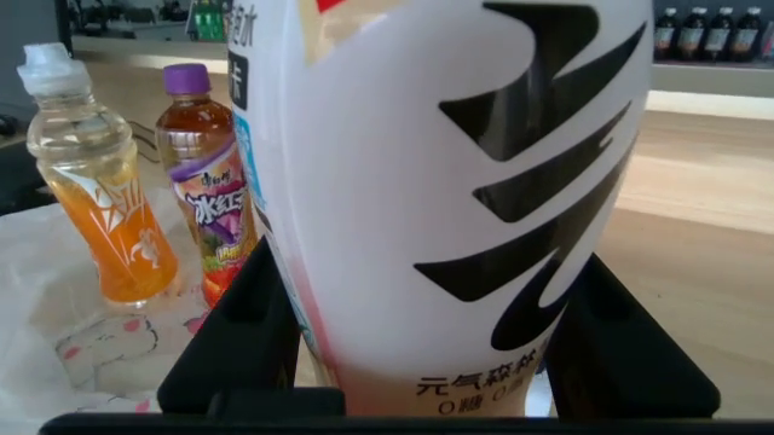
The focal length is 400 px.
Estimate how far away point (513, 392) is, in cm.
8.7
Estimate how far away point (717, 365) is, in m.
0.31
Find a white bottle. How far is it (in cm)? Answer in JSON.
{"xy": [437, 128], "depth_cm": 5.3}
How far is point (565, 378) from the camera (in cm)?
8.6
